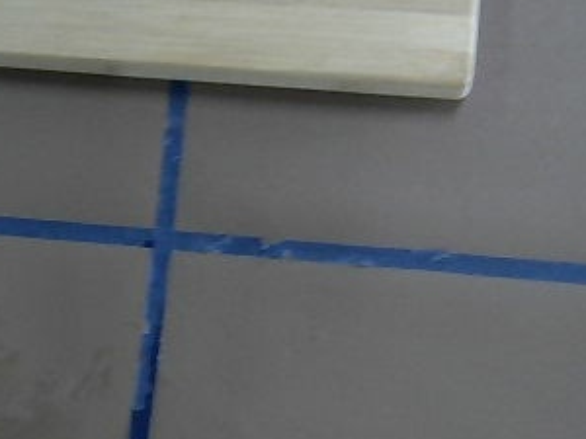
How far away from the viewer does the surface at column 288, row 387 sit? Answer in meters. 0.419 m
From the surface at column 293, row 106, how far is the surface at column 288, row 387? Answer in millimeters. 140 mm
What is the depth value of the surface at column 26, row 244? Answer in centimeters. 44.4 cm
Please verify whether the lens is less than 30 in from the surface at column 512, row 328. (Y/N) Y
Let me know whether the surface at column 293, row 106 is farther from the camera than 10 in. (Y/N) Y
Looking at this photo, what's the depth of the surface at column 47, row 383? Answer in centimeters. 42.4 cm
